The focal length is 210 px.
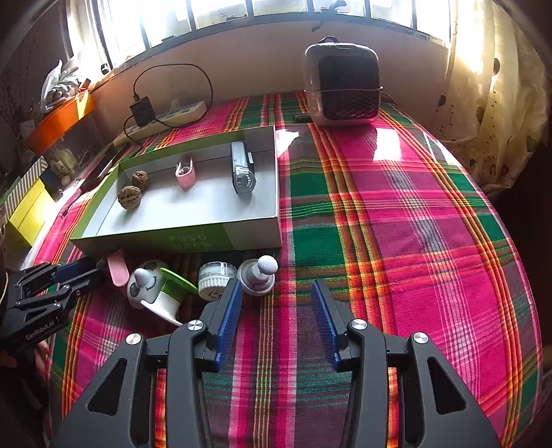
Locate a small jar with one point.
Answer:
[216,279]

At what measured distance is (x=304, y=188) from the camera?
0.20 m

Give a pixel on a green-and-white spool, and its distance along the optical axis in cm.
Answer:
(173, 293), 12.6 cm

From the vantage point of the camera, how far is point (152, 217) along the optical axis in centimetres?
20.7

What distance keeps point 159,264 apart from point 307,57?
30.0cm

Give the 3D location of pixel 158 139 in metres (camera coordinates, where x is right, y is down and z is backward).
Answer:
(-0.243, -0.192, -0.365)

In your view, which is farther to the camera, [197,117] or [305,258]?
[197,117]

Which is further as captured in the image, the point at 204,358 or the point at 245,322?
the point at 245,322

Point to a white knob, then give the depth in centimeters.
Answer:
(259, 276), 13.4 centimeters

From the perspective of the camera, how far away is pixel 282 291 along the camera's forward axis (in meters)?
0.14

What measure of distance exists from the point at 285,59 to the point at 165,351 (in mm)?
556

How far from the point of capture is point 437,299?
116 millimetres

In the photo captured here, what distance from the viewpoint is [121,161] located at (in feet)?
1.13

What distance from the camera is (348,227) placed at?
0.17m

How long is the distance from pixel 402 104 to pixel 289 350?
2.106 feet

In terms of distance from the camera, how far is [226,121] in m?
0.35

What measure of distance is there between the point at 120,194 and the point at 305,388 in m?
0.27

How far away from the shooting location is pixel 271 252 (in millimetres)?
162

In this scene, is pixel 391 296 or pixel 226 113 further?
pixel 226 113

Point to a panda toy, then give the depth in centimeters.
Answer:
(145, 286), 13.2 centimeters

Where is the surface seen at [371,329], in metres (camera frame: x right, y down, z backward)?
(0.038, 0.039, -0.071)
